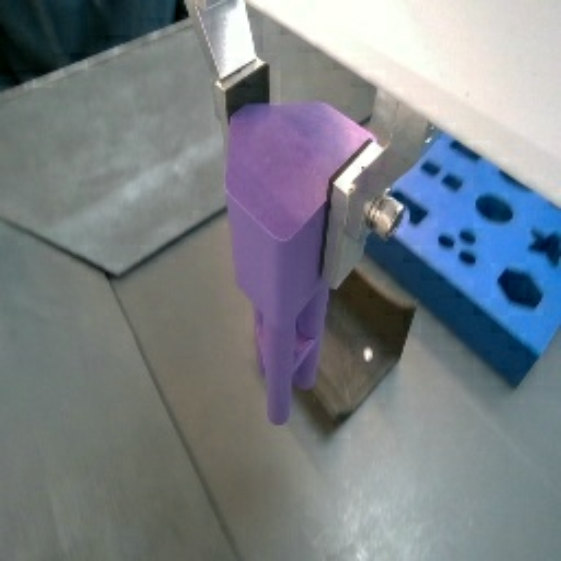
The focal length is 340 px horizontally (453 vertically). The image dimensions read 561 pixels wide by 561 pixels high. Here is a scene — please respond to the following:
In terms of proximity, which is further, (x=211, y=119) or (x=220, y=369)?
(x=211, y=119)

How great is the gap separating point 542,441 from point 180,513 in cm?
33.7

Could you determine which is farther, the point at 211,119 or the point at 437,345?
the point at 211,119

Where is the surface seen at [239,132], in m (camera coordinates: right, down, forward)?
(-0.012, -0.040, 0.123)

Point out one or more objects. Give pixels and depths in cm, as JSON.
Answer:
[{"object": "grip", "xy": [296, 154], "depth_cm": 11.7}]

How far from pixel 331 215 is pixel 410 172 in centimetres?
40.2

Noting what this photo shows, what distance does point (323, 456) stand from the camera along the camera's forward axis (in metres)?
0.328

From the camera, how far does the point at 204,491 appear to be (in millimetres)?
317

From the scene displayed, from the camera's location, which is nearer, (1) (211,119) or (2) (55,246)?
(2) (55,246)

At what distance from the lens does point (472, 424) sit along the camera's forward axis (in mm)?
336

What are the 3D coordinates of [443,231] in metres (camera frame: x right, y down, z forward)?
(0.201, -0.044, 0.404)

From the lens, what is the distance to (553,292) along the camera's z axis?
0.351 meters

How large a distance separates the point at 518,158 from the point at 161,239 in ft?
1.513

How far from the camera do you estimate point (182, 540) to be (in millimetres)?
263

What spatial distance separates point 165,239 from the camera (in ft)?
1.566

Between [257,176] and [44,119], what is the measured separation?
0.446 m

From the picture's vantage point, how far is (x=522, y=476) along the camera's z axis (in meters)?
0.310

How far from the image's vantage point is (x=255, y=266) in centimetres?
12.1
